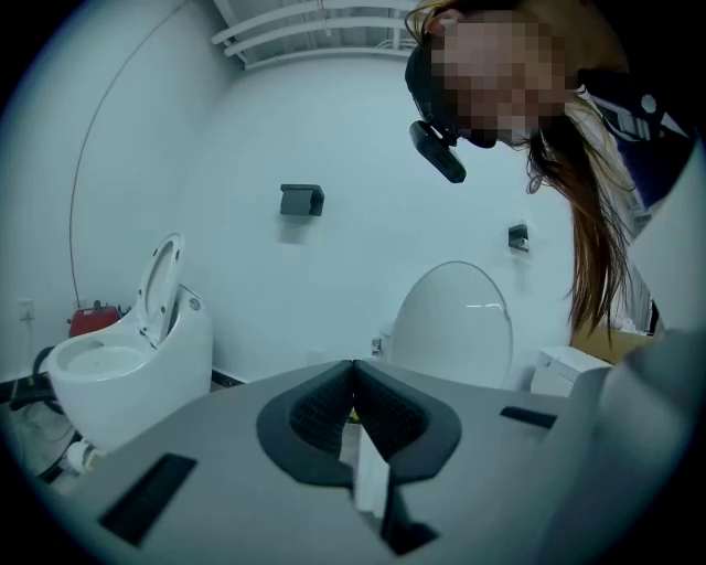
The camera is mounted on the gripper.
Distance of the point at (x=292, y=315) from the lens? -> 30.2 in
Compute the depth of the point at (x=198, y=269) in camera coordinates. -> 31.8 in
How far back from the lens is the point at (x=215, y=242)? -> 31.4 in
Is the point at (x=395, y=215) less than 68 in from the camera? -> Yes
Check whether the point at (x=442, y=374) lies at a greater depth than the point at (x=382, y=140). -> No
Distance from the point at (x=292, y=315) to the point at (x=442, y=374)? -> 26.1 in
